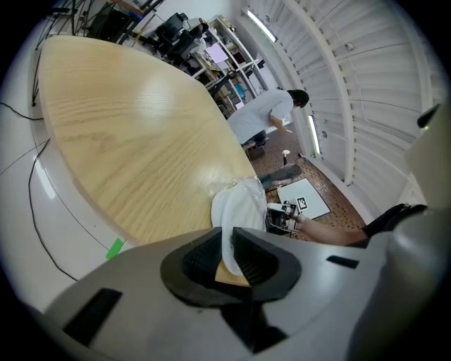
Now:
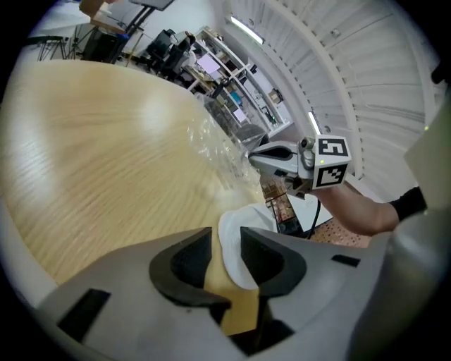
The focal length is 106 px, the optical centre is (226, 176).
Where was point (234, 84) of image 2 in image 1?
[239, 76]
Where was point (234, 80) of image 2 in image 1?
[240, 72]
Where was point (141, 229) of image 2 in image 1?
[197, 203]
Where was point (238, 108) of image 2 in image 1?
[241, 101]
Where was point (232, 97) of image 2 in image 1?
[236, 89]
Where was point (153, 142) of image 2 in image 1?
[192, 138]
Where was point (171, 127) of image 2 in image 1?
[199, 125]
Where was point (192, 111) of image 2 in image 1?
[208, 108]
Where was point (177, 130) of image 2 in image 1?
[203, 128]
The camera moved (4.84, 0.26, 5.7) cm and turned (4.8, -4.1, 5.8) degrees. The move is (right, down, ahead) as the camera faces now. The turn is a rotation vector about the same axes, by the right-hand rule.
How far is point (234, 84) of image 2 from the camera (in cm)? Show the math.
Match in image 1: (239, 76)
Lens distortion: too large to triangulate
Depth ≈ 266.9 cm
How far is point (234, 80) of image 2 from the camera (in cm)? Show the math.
Match in image 1: (240, 72)
Lens distortion: too large to triangulate
Depth ≈ 243.2 cm
